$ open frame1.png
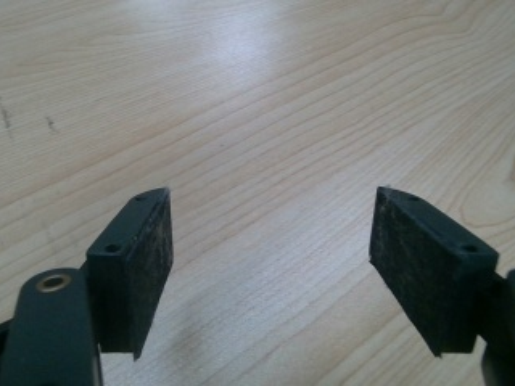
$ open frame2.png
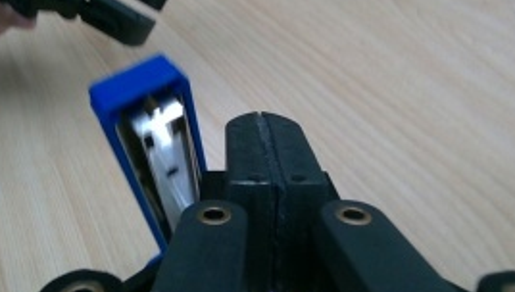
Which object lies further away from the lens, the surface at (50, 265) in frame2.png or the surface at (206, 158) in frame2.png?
The surface at (206, 158) in frame2.png
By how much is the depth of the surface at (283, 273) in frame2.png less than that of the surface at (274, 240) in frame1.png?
7.7 cm
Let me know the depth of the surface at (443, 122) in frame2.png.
27.2 cm
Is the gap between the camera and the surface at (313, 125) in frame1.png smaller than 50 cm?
Yes
